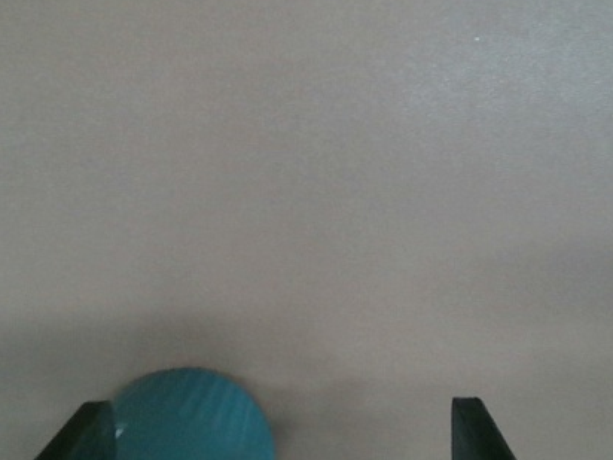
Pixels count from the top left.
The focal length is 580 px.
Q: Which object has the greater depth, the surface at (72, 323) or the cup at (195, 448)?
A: The farther one is the surface at (72, 323).
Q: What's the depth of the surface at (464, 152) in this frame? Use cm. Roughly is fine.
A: Approximately 24 centimeters.
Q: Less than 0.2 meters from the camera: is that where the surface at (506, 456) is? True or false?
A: true
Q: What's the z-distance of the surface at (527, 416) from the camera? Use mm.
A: About 248 millimeters.
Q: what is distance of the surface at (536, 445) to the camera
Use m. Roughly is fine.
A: The camera is 0.25 meters from the surface at (536, 445).
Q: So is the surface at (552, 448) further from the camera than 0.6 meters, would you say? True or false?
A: false
